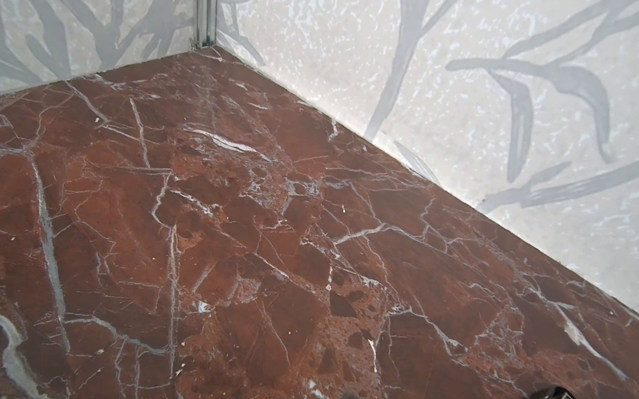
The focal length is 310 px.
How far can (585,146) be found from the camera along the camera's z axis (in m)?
0.411

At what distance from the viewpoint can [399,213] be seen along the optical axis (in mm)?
418

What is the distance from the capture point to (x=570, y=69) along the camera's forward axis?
15.53 inches

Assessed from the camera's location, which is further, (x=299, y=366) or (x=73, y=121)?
(x=73, y=121)

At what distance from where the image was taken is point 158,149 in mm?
373

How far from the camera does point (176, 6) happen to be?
1.934 feet

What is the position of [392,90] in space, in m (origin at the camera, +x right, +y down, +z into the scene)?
(0.108, -0.153, 0.509)

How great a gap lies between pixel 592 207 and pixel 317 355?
15.61 inches

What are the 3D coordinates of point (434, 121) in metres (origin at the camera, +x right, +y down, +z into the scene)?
(0.165, -0.104, 0.493)

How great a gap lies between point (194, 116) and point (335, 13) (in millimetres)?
261

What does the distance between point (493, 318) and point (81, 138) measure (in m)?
0.497

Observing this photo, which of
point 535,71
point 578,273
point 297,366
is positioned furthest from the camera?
point 578,273

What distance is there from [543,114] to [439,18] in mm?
170

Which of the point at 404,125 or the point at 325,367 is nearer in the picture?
the point at 325,367

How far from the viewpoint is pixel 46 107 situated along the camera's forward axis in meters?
0.368

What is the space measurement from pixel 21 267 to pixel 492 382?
0.422m

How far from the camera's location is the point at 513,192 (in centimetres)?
47.0

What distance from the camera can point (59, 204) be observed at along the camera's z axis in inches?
11.12

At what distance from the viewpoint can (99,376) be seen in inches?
7.78

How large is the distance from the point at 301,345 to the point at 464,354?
0.160 m

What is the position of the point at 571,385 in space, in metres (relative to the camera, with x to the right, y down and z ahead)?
(0.242, 0.170, 0.313)

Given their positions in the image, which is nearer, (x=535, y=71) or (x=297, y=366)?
(x=297, y=366)

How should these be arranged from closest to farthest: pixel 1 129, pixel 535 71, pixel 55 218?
pixel 55 218 → pixel 1 129 → pixel 535 71
